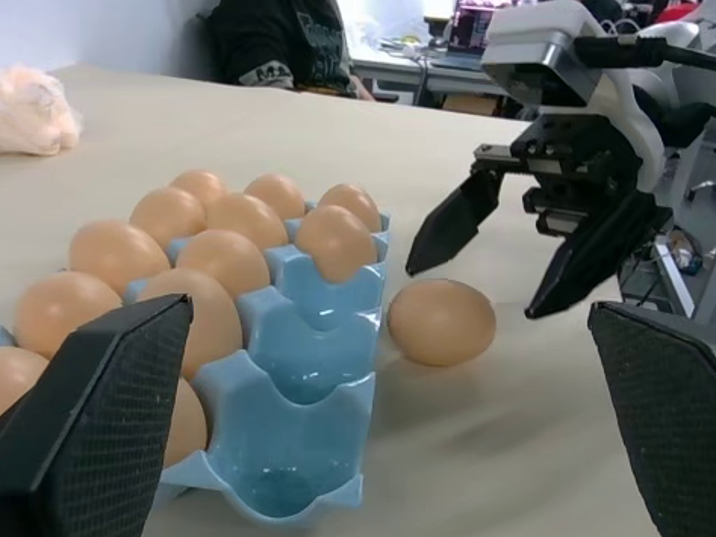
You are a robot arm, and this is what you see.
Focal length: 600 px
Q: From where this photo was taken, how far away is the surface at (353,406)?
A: I'd estimate 0.195 metres.
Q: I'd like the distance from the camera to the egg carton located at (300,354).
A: Maybe 0.234 metres.
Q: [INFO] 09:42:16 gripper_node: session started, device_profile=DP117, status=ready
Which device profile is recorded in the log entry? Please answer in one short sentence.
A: The recorded device profile is DP117.
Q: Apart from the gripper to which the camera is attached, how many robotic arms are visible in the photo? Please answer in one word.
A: One
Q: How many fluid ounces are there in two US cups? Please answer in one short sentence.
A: Two US cups contain 16 US fluid ounces.
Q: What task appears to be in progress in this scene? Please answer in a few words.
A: Placing eggs into a tray
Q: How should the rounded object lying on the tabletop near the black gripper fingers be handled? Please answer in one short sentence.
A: It should be grasped gently with light, even pressure, as its shell could crack.
